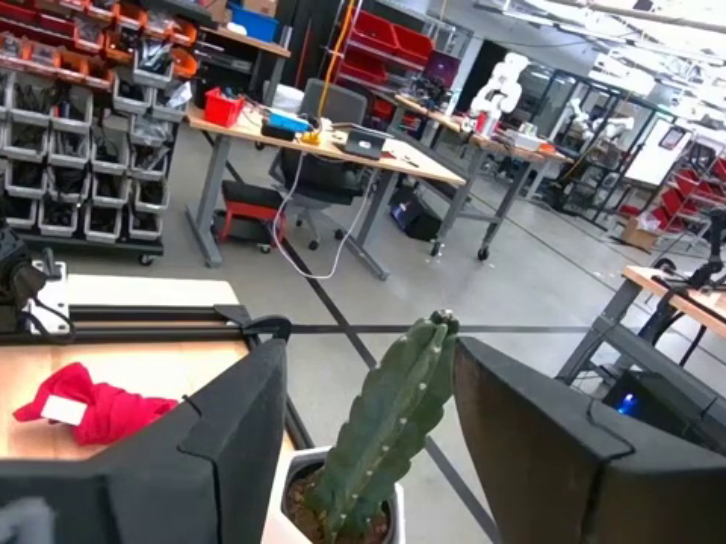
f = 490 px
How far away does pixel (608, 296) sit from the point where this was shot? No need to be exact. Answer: About 465 centimetres.
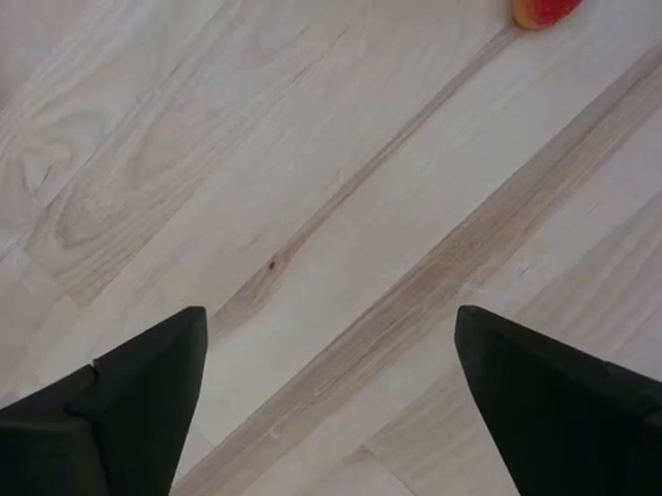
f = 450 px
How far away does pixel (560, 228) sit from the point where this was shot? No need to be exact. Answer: About 20 centimetres.
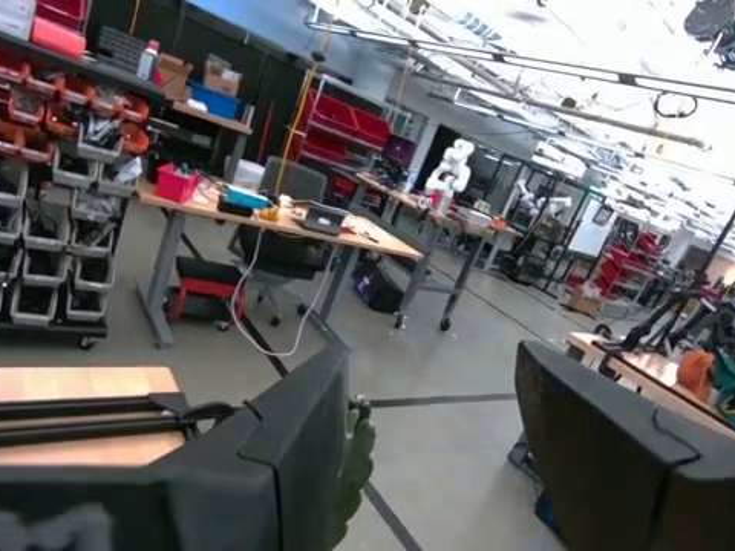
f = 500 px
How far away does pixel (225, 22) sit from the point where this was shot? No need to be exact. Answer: About 492 centimetres.
